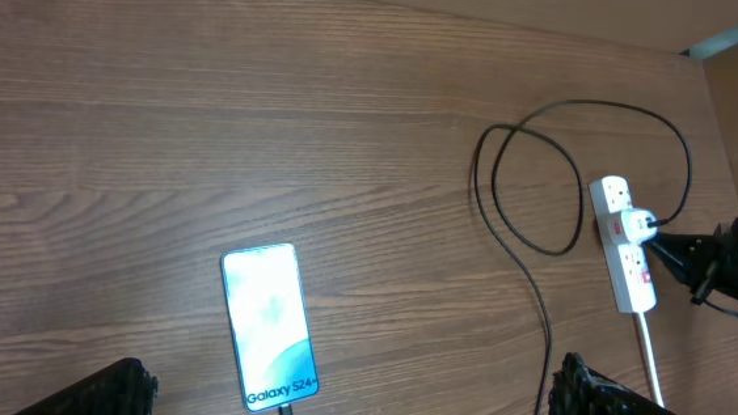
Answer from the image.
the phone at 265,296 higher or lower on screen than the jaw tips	higher
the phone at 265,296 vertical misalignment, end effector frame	down 17.6 cm
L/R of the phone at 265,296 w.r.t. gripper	left
